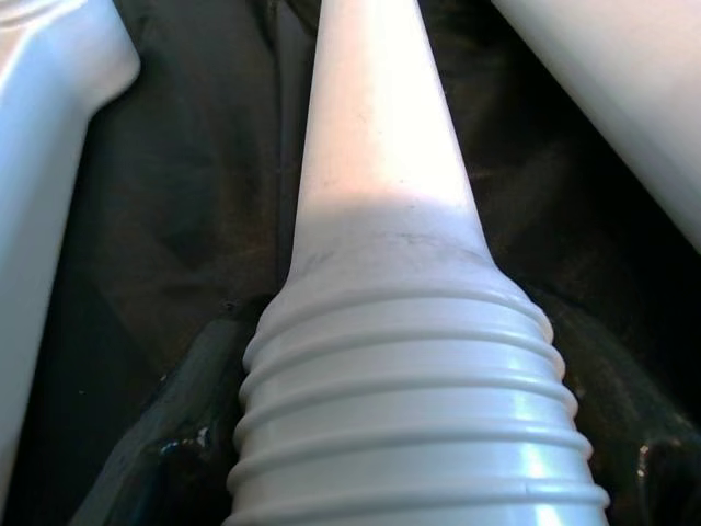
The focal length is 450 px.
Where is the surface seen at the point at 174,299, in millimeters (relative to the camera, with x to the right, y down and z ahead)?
(-41, 10, 104)

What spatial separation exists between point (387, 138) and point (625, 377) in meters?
0.056

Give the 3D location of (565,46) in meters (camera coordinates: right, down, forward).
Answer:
(0.059, -0.058, 0.122)

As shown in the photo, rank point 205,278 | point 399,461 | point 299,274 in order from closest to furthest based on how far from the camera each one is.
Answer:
point 399,461 → point 299,274 → point 205,278

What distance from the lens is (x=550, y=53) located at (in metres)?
0.126

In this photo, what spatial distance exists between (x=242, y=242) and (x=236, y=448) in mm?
60

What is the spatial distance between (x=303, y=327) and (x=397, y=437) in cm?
1.9

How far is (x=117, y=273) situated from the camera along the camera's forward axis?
0.366ft

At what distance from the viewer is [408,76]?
10.1cm

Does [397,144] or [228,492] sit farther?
[397,144]

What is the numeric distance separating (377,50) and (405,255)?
64 millimetres

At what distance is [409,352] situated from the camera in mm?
56

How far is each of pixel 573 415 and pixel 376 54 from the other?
0.284ft

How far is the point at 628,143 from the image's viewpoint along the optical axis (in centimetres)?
10.6

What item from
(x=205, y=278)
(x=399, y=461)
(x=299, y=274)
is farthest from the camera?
(x=205, y=278)

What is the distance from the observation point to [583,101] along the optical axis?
11.9cm

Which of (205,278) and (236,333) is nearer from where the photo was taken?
(236,333)

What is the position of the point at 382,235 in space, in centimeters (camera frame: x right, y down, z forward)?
(0.5, -0.4, 7.0)

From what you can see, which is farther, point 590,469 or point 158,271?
point 158,271

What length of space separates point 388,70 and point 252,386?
0.248ft

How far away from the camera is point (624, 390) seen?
0.061 meters

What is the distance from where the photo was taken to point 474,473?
0.051 m

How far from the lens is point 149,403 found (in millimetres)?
62
